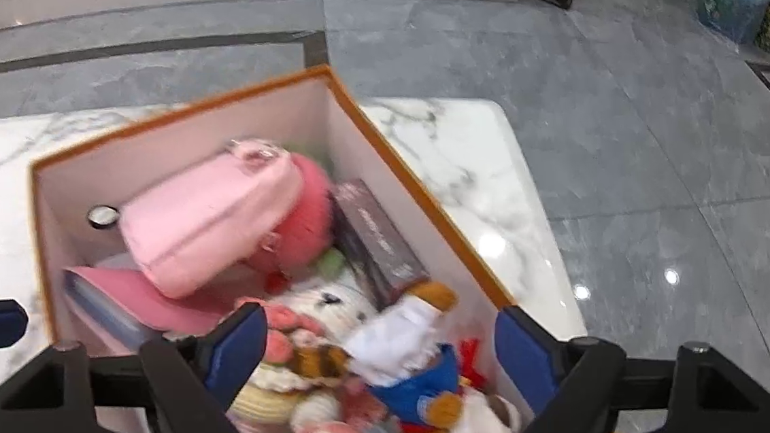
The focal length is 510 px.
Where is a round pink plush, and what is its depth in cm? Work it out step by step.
Position in the image: (307, 228)
Edges: (281, 270), (323, 169)
Size in the image = √((323 − 281)² + (270 − 169)²) = 109 px
True size ≈ 7.5 cm
Distance = focal length × true size / size in the image = 510 × 7.5 / 109 = 35.1 cm
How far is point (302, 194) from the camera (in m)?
0.33
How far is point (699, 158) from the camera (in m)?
1.13
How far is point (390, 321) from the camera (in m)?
0.24
